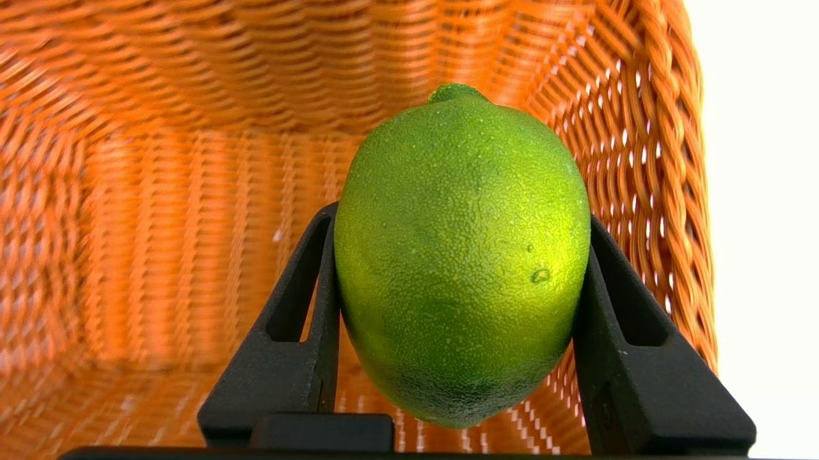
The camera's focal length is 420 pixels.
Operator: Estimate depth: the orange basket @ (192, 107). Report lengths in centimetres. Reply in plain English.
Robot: The camera is separated from the orange basket @ (192, 107) by 19.5 cm.
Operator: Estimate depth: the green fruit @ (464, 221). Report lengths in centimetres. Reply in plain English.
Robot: The camera is separated from the green fruit @ (464, 221) by 8.6 cm.
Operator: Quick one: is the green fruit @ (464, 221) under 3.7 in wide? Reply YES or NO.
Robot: YES
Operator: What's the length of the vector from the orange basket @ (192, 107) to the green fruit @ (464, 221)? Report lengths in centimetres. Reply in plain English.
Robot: Between the orange basket @ (192, 107) and the green fruit @ (464, 221), the distance is 16.9 cm.
